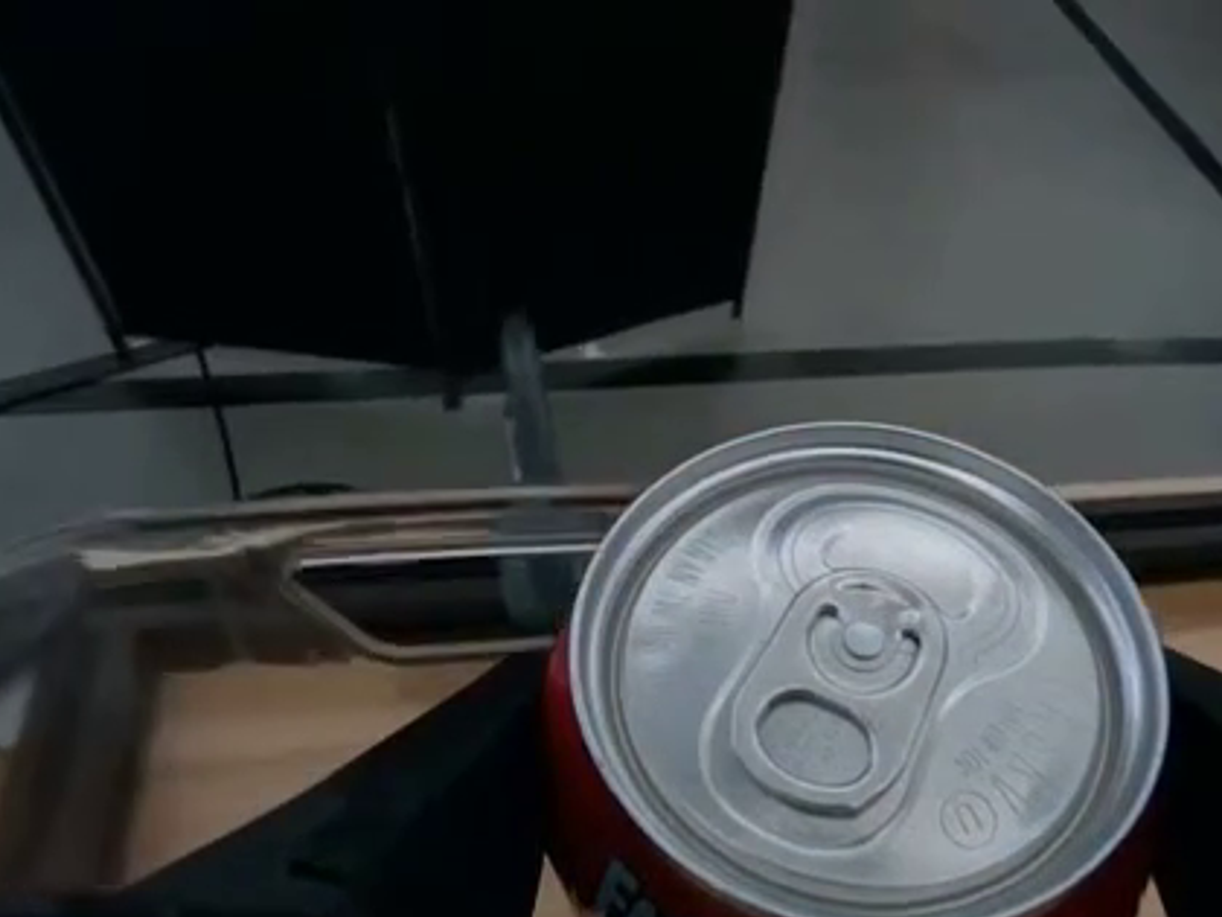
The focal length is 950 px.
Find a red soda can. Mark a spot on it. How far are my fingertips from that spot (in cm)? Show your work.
Where the fingertips would meet: pixel (815, 698), depth ~ 11.0 cm
Red soda can: pixel (853, 685), depth ~ 8.5 cm
Forward = object depth - fingertip depth = 8.5 - 11.0 = -2.5 cm
Right of the fingertips ~ 0.1 cm
Down from the fingertips ~ -0.5 cm
Straight-line distance = sqrt(forward**2 + right**2 + down**2) = sqrt((-2.5)**2 + 0.1**2 + (-0.5)**2) = 2.6 cm
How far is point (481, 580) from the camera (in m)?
0.251
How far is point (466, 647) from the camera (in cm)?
25.0
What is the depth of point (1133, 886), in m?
0.084
